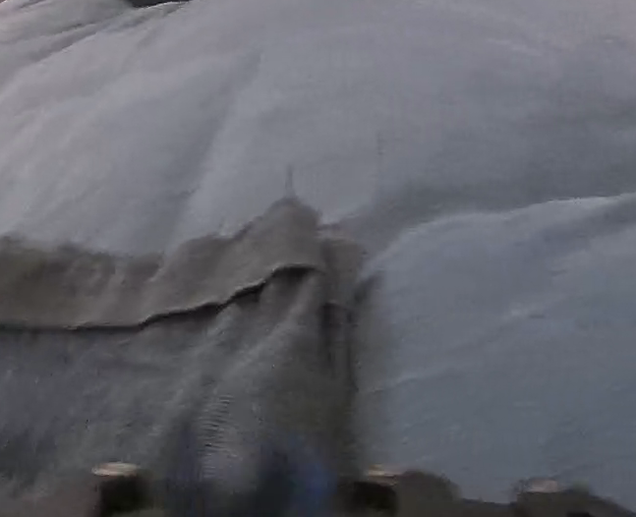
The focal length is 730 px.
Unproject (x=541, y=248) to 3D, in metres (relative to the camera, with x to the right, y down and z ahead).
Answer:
(0.064, -0.003, 0.205)

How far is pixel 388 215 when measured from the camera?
0.881 ft

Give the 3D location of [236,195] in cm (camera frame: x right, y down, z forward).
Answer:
(-3.6, -2.8, 32.2)

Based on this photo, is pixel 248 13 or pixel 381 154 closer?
pixel 381 154

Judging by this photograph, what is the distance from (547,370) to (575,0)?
0.955 feet

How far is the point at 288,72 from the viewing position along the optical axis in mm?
421

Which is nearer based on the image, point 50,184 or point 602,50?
point 602,50

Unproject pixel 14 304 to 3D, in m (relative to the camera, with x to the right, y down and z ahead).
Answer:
(-0.090, 0.014, 0.207)

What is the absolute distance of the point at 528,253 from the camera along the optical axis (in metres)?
0.204

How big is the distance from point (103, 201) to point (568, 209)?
24.0 centimetres

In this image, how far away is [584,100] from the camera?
0.955 feet

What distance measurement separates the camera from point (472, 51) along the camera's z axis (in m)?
0.354

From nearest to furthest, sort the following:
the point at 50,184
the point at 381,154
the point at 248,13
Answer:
the point at 381,154 < the point at 50,184 < the point at 248,13

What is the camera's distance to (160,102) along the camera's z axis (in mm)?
455

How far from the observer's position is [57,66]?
2.150 feet

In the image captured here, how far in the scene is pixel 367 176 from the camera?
294 millimetres

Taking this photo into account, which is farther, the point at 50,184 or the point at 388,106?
the point at 50,184

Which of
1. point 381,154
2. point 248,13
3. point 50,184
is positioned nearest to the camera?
point 381,154

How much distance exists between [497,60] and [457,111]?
0.049 meters

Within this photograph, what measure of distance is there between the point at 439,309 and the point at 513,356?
0.095 ft

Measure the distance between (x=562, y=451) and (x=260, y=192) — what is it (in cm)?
19.9

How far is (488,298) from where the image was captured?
0.193 metres

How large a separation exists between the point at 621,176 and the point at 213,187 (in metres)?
0.183
